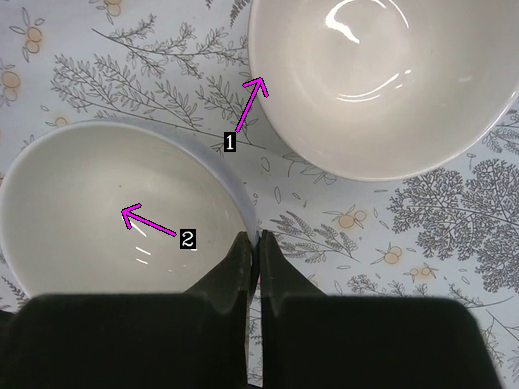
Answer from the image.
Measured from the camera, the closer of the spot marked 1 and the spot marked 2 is the spot marked 1.
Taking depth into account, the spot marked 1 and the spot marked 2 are 10 centimeters apart.
